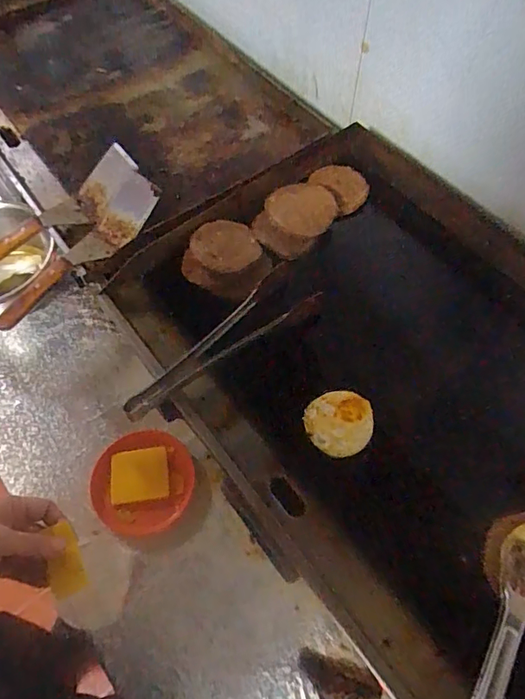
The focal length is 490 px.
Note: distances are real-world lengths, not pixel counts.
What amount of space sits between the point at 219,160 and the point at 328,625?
2.336 ft

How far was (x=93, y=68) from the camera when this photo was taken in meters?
1.017

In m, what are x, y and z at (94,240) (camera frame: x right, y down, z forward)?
(-0.249, -0.162, 0.721)

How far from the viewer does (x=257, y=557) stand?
663 millimetres

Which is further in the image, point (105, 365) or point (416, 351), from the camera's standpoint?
point (105, 365)

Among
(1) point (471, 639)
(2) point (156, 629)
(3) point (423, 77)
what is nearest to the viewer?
(1) point (471, 639)

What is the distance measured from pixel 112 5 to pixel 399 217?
2.347 ft

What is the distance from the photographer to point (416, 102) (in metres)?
0.752

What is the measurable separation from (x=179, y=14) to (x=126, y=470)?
2.707 feet

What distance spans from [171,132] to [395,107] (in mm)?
371

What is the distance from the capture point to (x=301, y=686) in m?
0.581

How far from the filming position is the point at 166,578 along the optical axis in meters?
0.650

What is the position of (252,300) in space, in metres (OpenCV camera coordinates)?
(-0.013, -0.064, 0.643)

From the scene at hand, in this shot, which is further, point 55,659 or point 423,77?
point 423,77

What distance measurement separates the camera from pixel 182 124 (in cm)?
85.7

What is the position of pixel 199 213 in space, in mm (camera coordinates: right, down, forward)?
(-90, -193, 691)

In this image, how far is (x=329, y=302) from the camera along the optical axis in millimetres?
639

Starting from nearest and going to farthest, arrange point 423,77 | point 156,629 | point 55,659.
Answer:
1. point 55,659
2. point 156,629
3. point 423,77

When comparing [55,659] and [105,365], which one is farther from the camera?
[105,365]

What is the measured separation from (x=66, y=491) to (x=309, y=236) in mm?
503

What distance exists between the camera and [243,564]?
0.660 meters

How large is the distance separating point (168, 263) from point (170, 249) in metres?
0.021

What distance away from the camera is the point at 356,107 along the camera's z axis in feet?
2.678
